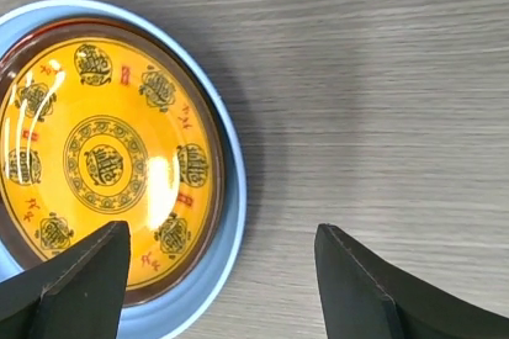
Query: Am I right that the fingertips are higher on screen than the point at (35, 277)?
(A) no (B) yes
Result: B
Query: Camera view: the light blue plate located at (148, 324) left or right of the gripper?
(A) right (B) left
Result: B
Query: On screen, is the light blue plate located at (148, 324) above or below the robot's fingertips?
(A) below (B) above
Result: A
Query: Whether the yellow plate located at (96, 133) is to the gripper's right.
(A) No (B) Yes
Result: A
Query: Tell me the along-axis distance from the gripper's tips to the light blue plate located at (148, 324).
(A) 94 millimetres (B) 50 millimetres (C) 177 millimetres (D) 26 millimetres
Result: D
